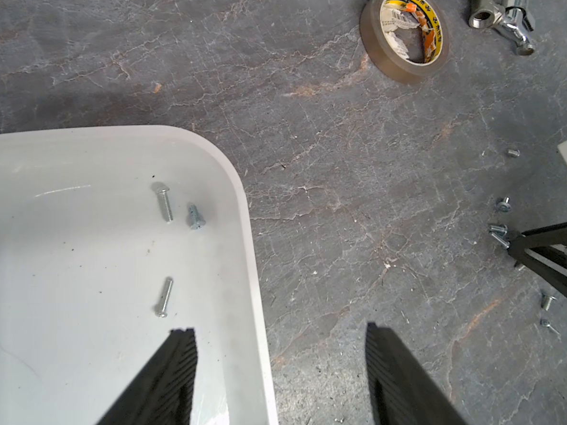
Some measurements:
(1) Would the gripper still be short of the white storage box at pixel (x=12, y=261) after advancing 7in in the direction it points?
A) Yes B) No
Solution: B)
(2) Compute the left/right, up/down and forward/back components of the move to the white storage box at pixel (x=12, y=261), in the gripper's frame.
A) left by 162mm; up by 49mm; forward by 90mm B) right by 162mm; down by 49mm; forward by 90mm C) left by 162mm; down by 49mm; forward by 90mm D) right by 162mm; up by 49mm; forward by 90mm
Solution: C)
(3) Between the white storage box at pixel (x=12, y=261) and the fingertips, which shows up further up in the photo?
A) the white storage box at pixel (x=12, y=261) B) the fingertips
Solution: A)
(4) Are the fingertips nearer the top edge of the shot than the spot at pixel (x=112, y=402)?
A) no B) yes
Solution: B)
